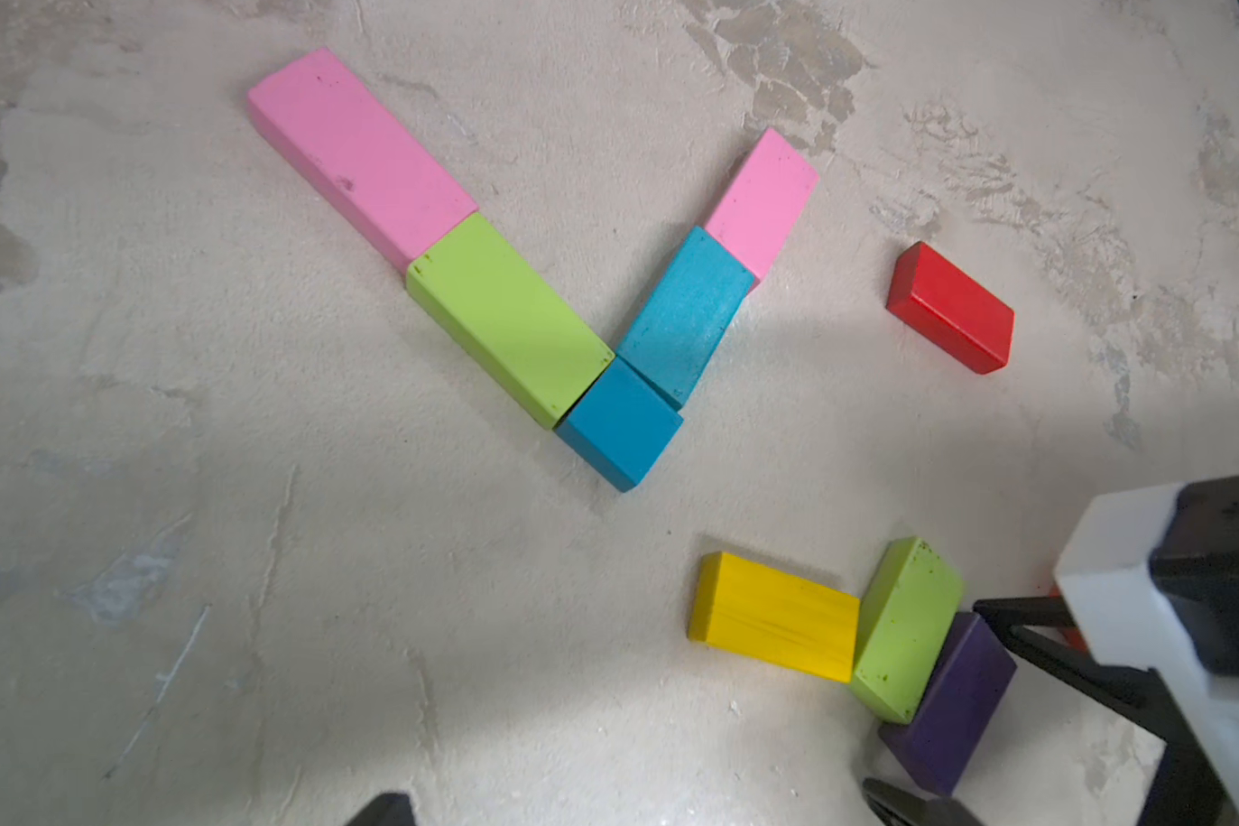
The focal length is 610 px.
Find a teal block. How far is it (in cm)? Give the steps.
Location: (676, 333)
Endpoints: (650, 296), (721, 338)
Apparent size = sqrt((721 - 650)**2 + (338 - 296)**2) = 82 px
Real size ~ 2.8 cm
Depth = focal length * real size / apparent size = 610 * 2.8 / 82 = 20.8 cm
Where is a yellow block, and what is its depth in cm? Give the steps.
Location: (766, 616)
Endpoints: (765, 661), (789, 575)
Apparent size = sqrt((789 - 765)**2 + (661 - 575)**2) = 89 px
Real size ~ 2.9 cm
Depth = focal length * real size / apparent size = 610 * 2.9 / 89 = 19.9 cm
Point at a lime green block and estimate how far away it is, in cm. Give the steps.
Location: (489, 300)
Endpoints: (471, 356), (545, 283)
Apparent size = sqrt((545 - 471)**2 + (356 - 283)**2) = 104 px
Real size ~ 3.1 cm
Depth = focal length * real size / apparent size = 610 * 3.1 / 104 = 18.2 cm
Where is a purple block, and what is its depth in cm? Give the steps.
Location: (934, 743)
Endpoints: (907, 772), (996, 640)
Apparent size = sqrt((996 - 907)**2 + (772 - 640)**2) = 159 px
Real size ~ 6.1 cm
Depth = focal length * real size / apparent size = 610 * 6.1 / 159 = 23.4 cm
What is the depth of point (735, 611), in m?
0.20
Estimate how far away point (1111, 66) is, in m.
0.40
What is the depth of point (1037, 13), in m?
0.37
